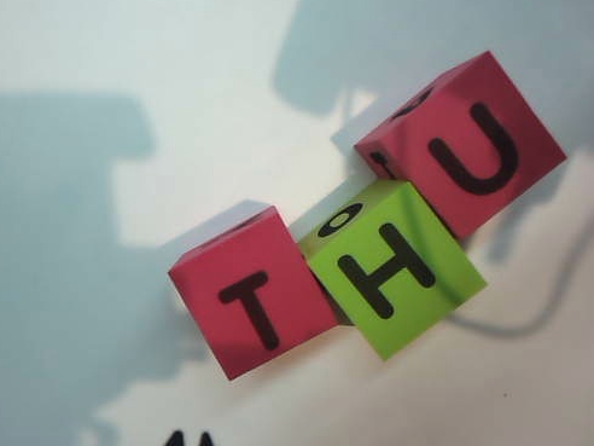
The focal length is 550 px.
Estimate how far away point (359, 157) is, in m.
0.257
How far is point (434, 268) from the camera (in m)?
0.213
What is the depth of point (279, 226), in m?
0.211
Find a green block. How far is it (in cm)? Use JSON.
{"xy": [384, 256], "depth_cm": 21.2}
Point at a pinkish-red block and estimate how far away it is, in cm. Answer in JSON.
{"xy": [470, 143], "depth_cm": 20.6}
